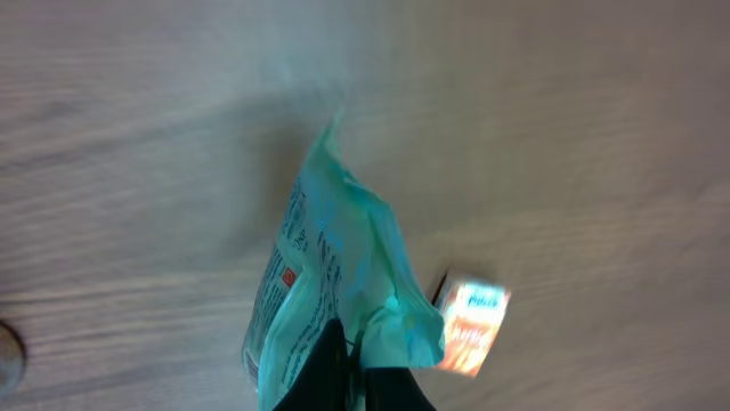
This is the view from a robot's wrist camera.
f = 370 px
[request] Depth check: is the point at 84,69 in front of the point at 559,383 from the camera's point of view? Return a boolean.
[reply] True
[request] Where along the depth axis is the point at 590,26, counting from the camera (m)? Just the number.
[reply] 0.297
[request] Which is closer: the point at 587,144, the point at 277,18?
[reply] point at 277,18
